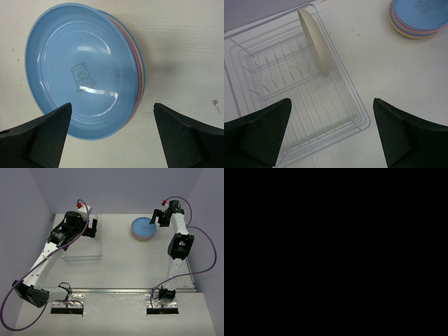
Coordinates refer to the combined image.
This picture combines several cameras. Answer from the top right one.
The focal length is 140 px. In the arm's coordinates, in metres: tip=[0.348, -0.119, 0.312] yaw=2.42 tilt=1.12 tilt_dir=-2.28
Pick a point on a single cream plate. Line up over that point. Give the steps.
Single cream plate: pixel (314, 41)
Where the gripper would land: (337, 113)
Offset right in the picture ≈ -0.045 m
Offset up in the picture ≈ 0.145 m
Picture right, in the arm's axes = (cos(yaw), sin(yaw)) = (cos(2.42), sin(2.42)) = (-0.751, 0.661)
Picture up, in the arm's axes = (-sin(yaw), cos(yaw)) = (-0.661, -0.751)
Move = offset right · picture right + offset up · picture up = -0.045 · (-0.751, 0.661) + 0.145 · (-0.661, -0.751) = (-0.062, -0.139) m
Goal = tip + move = (0.348, -0.119) + (-0.062, -0.139) = (0.286, -0.258) m
Distance to move = √((-0.062)² + (-0.139)²) = 0.152 m
Lined up before the move (within 0.02 m)? 0.152 ≥ 0.02, so no
